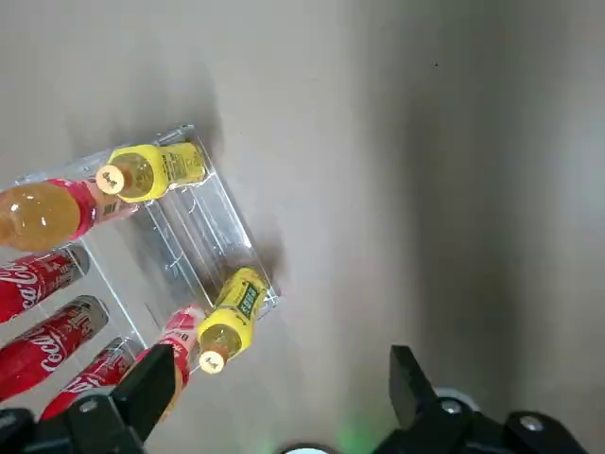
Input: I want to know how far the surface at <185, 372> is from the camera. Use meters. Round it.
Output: 0.43 m from the camera.
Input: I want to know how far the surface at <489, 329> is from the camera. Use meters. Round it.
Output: 0.62 m from the camera.
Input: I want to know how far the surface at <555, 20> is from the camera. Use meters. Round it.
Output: 0.50 m from the camera.
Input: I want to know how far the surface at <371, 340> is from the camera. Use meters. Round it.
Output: 0.63 m from the camera.
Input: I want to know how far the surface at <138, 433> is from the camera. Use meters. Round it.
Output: 0.12 m from the camera.
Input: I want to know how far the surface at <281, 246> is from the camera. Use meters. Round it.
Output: 0.60 m from the camera.
